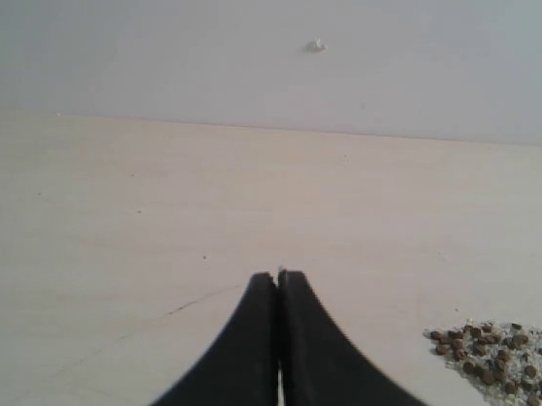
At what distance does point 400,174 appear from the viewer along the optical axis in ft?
2.024

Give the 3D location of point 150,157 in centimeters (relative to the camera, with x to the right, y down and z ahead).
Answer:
(-14.7, -5.6, 58.1)

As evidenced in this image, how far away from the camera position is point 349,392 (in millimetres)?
68

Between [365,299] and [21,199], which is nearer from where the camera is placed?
[365,299]

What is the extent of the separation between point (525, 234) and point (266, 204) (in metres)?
0.286

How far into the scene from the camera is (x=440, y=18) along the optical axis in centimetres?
62.2

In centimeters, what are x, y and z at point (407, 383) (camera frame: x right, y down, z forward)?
(9.7, 12.7, 34.7)

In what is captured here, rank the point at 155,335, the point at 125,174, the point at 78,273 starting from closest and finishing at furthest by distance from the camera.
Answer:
the point at 155,335 → the point at 78,273 → the point at 125,174

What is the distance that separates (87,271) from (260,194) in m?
0.205

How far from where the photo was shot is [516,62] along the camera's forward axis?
26.36 inches

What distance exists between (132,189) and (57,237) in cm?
10.2

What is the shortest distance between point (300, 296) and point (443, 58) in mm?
640

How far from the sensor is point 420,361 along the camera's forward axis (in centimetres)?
36.4

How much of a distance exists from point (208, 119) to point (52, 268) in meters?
0.339

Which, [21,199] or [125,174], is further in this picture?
[125,174]

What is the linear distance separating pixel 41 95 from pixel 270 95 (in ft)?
1.004

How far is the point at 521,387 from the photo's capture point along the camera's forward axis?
353mm

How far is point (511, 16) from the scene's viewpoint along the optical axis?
630mm

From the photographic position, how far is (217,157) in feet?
1.972

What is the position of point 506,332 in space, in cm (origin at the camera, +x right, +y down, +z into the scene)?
(19.3, 10.6, 40.0)

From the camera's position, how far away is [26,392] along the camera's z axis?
0.310 meters

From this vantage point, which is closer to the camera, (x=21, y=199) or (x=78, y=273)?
(x=78, y=273)

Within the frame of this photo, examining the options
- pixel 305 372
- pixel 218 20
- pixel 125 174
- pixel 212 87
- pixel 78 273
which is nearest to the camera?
pixel 305 372
